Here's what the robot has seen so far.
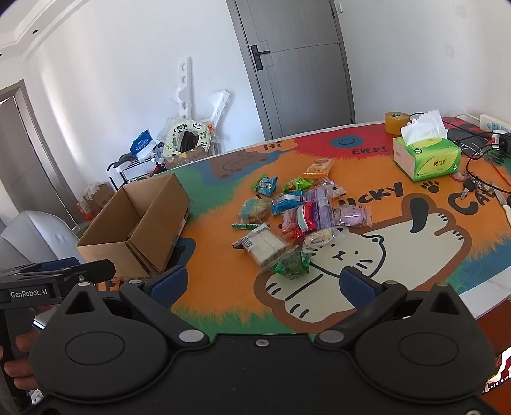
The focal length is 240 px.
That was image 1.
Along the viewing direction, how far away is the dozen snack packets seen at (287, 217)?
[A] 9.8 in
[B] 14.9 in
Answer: B
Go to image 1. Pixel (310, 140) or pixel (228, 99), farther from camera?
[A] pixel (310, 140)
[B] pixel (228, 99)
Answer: B
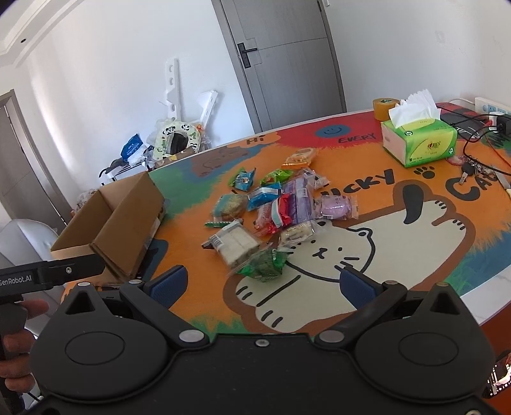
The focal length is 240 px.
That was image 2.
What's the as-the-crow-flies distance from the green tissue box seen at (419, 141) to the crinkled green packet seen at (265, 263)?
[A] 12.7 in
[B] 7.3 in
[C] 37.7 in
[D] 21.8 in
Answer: A
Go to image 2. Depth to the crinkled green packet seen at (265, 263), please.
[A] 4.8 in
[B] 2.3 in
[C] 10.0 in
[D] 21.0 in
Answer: C
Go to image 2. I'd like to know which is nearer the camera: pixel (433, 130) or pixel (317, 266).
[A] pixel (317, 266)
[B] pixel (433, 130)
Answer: A
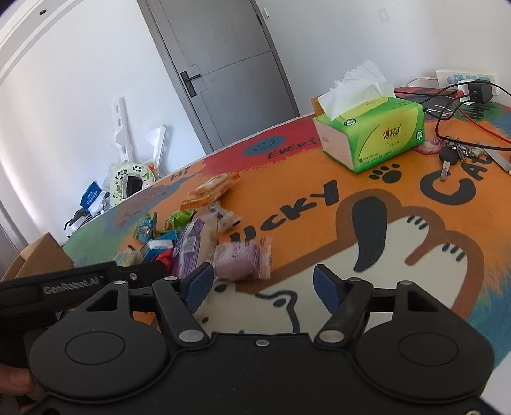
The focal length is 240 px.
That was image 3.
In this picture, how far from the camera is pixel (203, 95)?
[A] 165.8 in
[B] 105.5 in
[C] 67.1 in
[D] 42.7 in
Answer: C
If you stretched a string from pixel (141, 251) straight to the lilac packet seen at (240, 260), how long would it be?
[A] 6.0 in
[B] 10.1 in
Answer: A
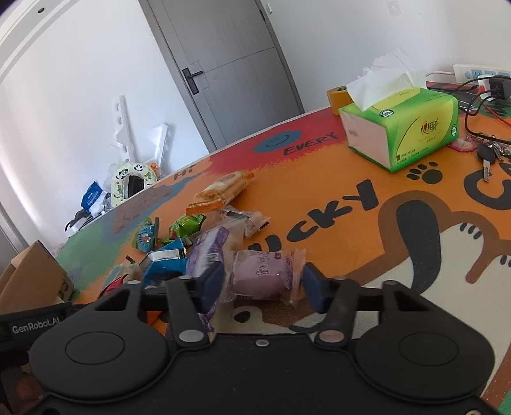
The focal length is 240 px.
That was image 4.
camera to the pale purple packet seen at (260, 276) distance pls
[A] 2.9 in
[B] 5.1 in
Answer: B
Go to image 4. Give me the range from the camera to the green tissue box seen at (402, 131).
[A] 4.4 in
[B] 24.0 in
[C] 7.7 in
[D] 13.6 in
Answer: C
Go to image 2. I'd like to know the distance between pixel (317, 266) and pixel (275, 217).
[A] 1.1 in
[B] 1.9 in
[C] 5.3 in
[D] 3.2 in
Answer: D
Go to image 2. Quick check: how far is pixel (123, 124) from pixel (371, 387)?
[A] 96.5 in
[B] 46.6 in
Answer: A
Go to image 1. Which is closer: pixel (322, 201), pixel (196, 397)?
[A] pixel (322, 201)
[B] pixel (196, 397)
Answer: B
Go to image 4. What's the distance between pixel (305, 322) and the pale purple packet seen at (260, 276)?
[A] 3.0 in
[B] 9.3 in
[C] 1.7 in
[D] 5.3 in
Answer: C
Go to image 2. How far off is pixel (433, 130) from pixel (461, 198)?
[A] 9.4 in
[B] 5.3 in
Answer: B
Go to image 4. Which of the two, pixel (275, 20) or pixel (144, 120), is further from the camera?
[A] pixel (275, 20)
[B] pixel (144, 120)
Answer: B
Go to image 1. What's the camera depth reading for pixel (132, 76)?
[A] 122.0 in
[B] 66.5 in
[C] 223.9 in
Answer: B
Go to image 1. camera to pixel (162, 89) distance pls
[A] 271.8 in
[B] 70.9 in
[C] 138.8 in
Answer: B
